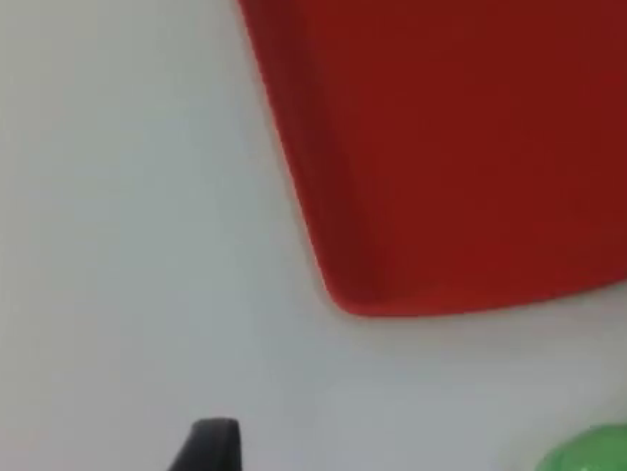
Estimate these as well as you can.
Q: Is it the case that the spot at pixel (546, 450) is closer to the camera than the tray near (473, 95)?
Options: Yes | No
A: Yes
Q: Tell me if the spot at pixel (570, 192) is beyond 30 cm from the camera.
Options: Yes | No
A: Yes
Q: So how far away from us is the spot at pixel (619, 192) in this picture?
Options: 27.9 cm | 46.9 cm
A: 46.9 cm
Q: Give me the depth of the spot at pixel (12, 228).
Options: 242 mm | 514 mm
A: 514 mm
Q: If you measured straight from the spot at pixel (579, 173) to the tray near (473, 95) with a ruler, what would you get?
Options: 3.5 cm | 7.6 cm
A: 7.6 cm
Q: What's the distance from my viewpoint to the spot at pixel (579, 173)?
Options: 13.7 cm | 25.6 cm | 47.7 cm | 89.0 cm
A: 47.7 cm
